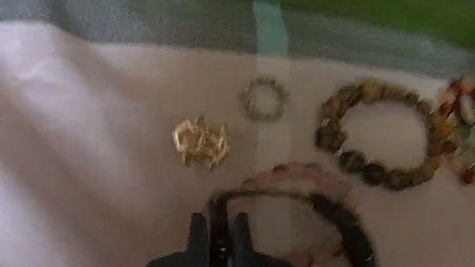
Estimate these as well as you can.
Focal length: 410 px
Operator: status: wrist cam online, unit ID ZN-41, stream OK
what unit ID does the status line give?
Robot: ZN-41
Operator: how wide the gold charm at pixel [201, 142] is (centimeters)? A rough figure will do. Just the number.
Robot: 2
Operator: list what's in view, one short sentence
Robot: A small gold-coloured piece, several beaded rings or bracelets, and a dark gripper over a pale cloth.
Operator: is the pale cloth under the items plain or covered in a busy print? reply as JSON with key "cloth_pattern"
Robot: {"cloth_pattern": "mostly plain"}
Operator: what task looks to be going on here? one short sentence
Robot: It looks like a gripper is handling or sorting jewellery laid out on a cloth.
